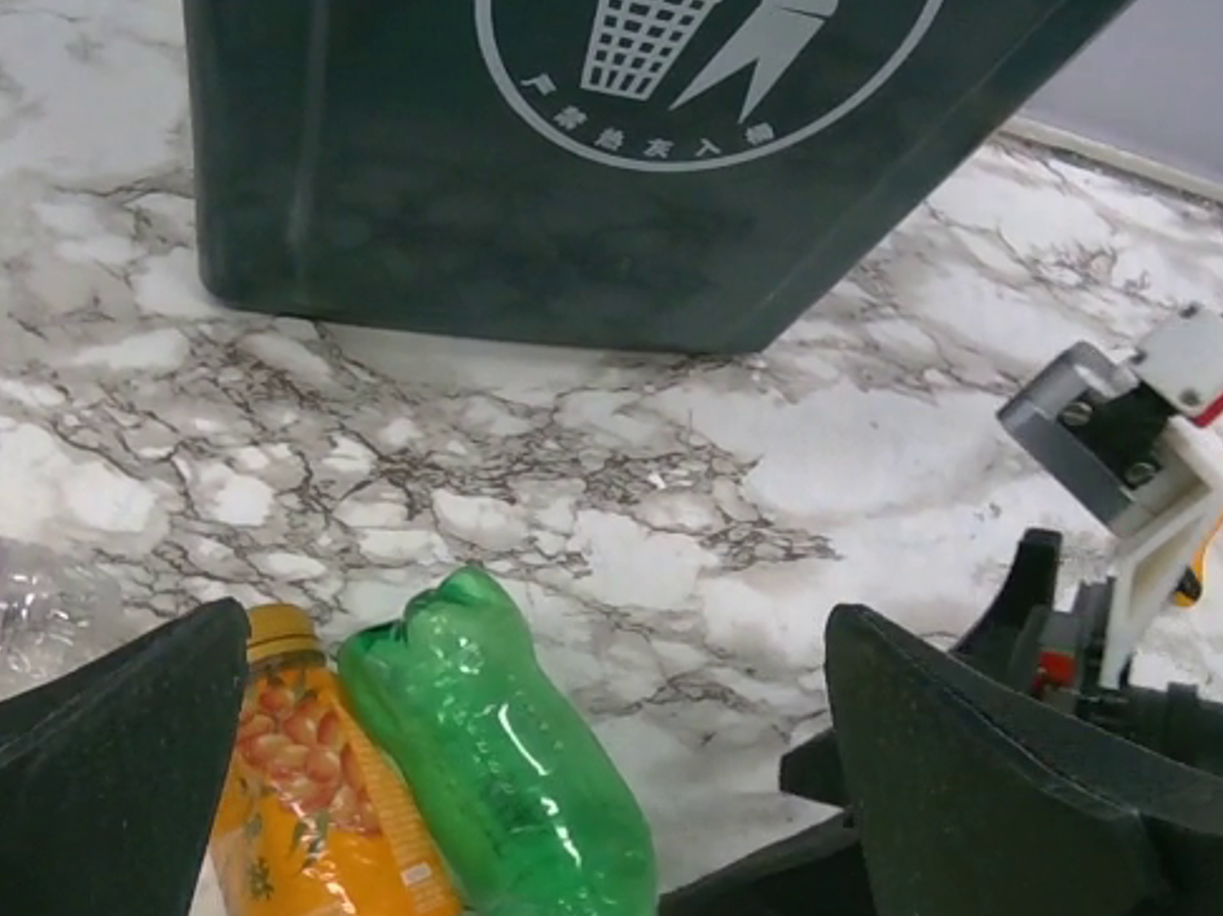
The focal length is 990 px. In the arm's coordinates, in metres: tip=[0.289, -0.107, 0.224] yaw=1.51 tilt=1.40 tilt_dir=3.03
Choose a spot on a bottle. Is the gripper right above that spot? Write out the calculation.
Bottle: pixel (534, 819)
Where the gripper would land: (374, 824)
Gap right in the picture ≈ 0.049 m
Gap up in the picture ≈ 0.007 m
Picture right, in the arm's axes = (cos(yaw), sin(yaw)) = (cos(1.51), sin(1.51)) = (0.061, 0.998)
Picture up, in the arm's axes = (-sin(yaw), cos(yaw)) = (-0.998, 0.061)
Move = gap right × picture right + gap up × picture up = 0.049 × (0.061, 0.998) + 0.007 × (-0.998, 0.061) = (-0.004, 0.049) m
New position = tip + move = (0.289, -0.107) + (-0.004, 0.049) = (0.285, -0.058) m
Length of the move = √((-0.004)² + 0.049²) = 0.049 m
Lined up (within 0.02 m)? 0.049 ≥ 0.02, so no
